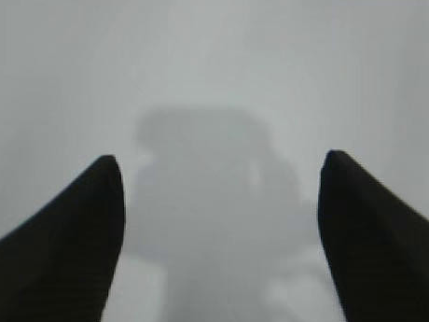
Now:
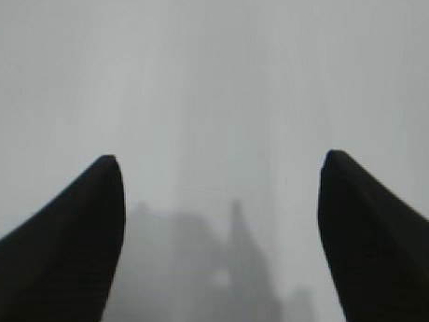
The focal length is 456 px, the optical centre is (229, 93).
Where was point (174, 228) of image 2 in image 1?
[247, 310]
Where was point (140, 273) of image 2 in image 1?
out of view
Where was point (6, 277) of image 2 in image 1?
on the gripper
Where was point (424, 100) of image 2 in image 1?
out of view
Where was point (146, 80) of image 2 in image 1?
[259, 124]
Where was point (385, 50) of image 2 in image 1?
out of view
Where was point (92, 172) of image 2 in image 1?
on the gripper
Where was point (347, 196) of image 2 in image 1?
on the gripper
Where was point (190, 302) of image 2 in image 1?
out of view
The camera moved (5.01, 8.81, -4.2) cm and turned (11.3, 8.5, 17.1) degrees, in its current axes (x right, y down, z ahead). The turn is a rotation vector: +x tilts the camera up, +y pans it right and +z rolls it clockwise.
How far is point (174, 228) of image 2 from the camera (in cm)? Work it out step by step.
Match in image 1: (247, 310)
Lens distortion: small
Corrected for the turn = (247, 310) rotated by (-11.3, -8.5, -17.1) degrees = (263, 423)
Shift in y = 423 − 228 = 195 px
Pixels from centre = 423 − 93 = 330 px
Depth = (focal length × move down − pixels from centre × move ahead) / shift = (456 × 8.81 − 330 × (-4.2)) / 195 = (4017.36 − (-1386)) / 195 = 5403.36 / 195 = 27.7 cm
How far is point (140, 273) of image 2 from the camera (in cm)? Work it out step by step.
Match in image 1: out of view, so can't triangulate
Depth ≈ 26.2 cm
